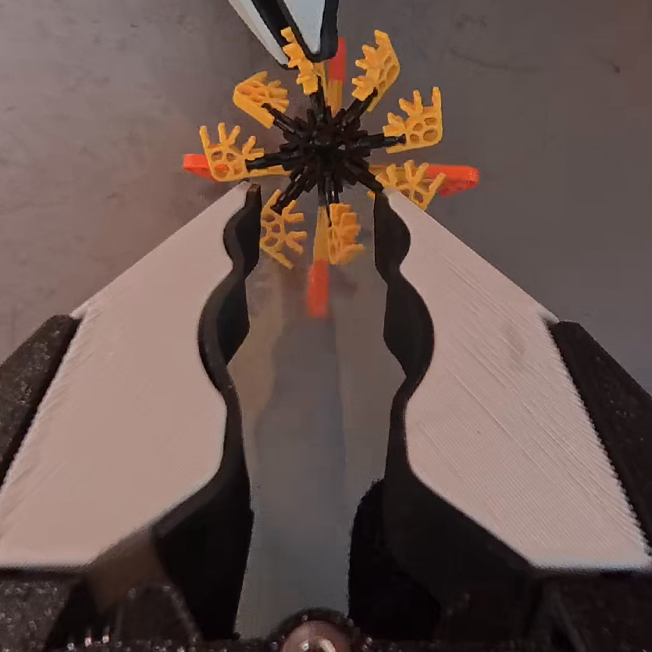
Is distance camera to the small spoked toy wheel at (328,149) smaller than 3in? no
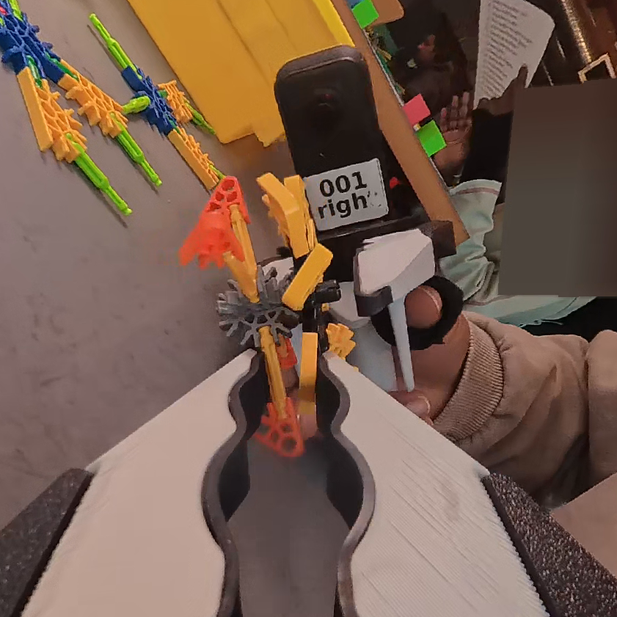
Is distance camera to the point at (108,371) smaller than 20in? yes
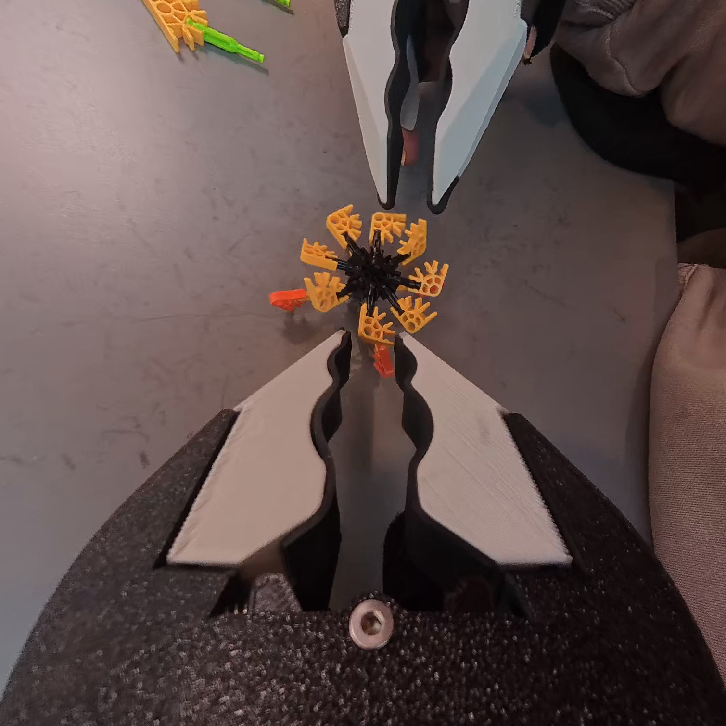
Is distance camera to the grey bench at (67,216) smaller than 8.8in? yes
